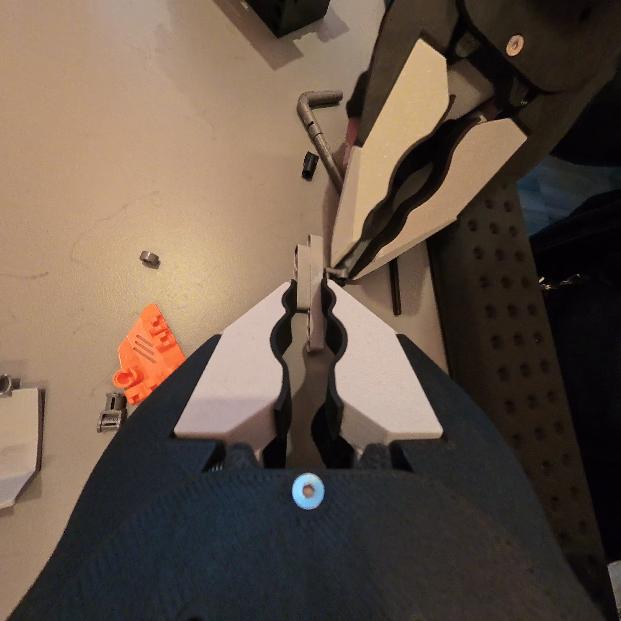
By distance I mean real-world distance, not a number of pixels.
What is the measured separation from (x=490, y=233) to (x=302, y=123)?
0.160 meters

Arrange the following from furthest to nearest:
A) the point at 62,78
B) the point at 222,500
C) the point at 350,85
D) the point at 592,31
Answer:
the point at 350,85 > the point at 62,78 > the point at 592,31 > the point at 222,500

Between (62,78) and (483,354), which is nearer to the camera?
(62,78)

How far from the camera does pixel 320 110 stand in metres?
0.186

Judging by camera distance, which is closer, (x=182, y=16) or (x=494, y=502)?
(x=494, y=502)

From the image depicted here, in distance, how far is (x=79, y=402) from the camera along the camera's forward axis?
0.363ft

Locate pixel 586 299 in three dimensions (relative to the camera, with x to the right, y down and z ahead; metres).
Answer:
(0.260, -0.010, 0.245)

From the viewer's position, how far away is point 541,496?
0.560 feet

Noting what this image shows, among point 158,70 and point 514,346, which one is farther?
point 514,346

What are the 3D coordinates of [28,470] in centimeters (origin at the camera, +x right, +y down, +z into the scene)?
(-10.8, 6.1, 9.9)

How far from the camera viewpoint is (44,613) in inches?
1.54

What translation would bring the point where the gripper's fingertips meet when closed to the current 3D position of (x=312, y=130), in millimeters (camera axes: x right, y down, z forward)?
(1, -104, 22)

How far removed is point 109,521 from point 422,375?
80 mm

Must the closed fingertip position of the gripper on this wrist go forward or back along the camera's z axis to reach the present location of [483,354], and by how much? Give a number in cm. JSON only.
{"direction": "forward", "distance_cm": 2.5}

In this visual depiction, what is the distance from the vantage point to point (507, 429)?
6.74 inches

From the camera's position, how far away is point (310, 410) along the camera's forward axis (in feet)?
0.479

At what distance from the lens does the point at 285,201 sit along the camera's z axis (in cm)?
16.4

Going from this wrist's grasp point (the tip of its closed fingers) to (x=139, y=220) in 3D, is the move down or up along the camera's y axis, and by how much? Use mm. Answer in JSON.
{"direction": "up", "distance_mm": 30}

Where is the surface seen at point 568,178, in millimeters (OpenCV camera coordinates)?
(2220, -1139, 2246)

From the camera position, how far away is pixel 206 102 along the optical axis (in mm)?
156

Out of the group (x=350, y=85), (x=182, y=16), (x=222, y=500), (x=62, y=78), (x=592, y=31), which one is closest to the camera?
(x=222, y=500)

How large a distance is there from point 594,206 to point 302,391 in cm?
39.8

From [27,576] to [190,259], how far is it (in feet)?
0.453

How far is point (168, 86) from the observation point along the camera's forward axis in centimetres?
14.9

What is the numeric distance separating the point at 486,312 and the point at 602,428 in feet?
0.573

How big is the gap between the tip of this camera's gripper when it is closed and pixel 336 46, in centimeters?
19.9

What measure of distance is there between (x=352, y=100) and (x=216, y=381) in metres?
0.154
